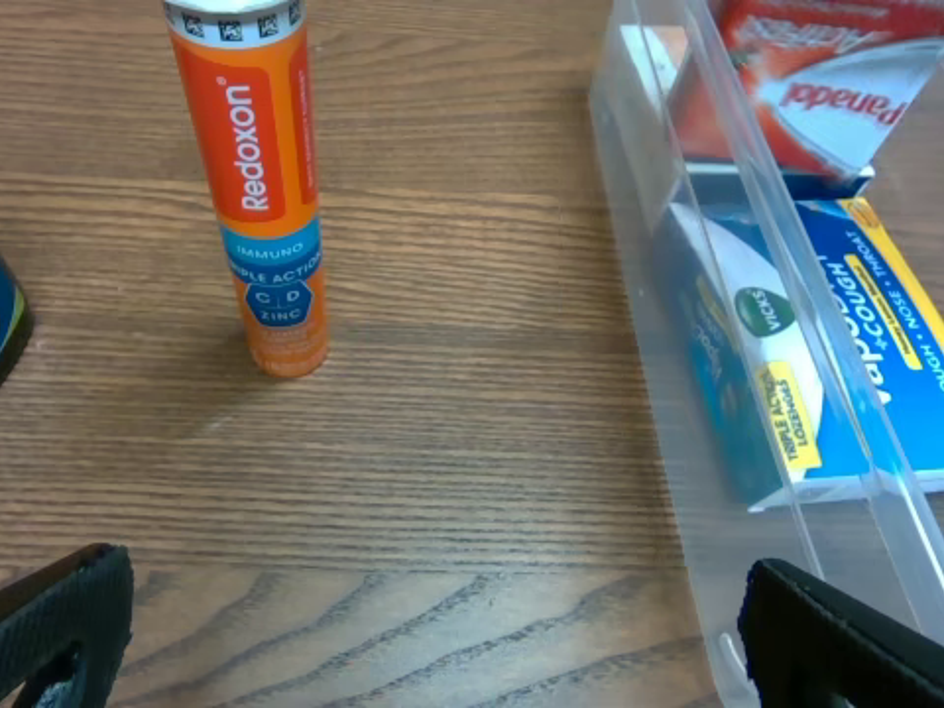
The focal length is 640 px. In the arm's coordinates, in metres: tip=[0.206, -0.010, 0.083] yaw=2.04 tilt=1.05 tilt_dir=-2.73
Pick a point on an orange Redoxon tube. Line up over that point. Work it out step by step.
Orange Redoxon tube: at (238, 38)
Going straight down, the gripper lands at: (396, 671)
Error right in the image: about -0.040 m
Error up in the image: about 0.091 m
Image right, in the arm's axes = (cos(yaw), sin(yaw)) = (cos(2.04), sin(2.04)) = (-0.452, 0.892)
Image up, in the arm's axes = (-sin(yaw), cos(yaw)) = (-0.892, -0.452)
Move = error right * image right + error up * image up = -0.040 * (-0.452, 0.892) + 0.091 * (-0.892, -0.452) = (-0.063, -0.077) m
Target = tip + move = (0.206, -0.010) + (-0.063, -0.077) = (0.143, -0.087) m
Length of the move = sqrt((-0.063)^2 + (-0.077)^2) = 0.099 m
Lined up already (within 0.02 m)? 0.099 >= 0.02, so no
